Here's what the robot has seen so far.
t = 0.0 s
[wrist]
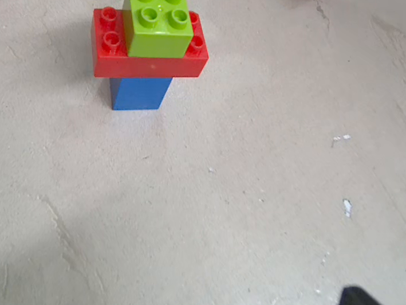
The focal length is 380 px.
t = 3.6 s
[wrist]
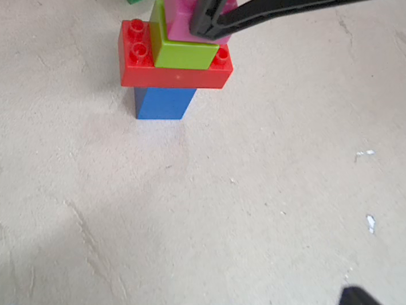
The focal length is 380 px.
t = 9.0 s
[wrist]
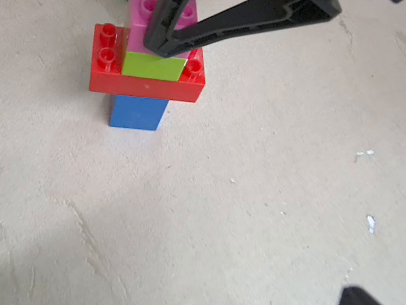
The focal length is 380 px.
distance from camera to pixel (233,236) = 242 millimeters
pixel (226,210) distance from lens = 247 millimeters
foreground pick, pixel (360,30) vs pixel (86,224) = pixel (86,224)
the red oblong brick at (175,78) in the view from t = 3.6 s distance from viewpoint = 210 millimeters
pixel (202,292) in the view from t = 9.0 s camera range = 225 millimeters
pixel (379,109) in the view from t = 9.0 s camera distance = 321 millimeters
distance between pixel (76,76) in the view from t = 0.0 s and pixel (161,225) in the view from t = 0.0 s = 104 millimeters
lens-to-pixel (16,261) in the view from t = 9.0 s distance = 201 millimeters
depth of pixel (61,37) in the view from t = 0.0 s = 249 millimeters
